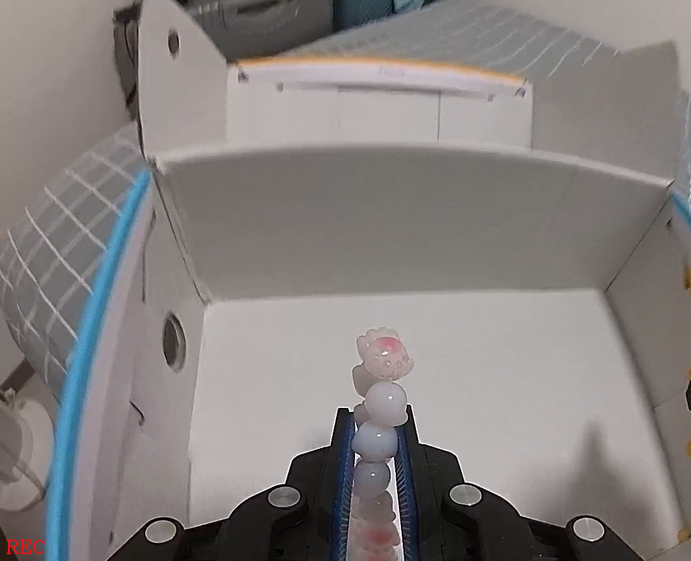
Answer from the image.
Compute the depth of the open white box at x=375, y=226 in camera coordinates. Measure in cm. It's about 23.3 cm away.
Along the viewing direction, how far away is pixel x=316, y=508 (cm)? Approximately 7.3 cm.
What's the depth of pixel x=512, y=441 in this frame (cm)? 21.2 cm from the camera.
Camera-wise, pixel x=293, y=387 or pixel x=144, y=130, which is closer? Pixel x=144, y=130 is nearer.
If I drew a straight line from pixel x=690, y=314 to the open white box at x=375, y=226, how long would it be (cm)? Approximately 21.7 cm.
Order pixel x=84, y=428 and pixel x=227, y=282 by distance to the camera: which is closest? Pixel x=84, y=428 is nearer.
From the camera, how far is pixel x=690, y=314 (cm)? 18.9 cm, roughly.
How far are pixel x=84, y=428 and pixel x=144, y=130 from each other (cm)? Estimated: 14.7 cm.
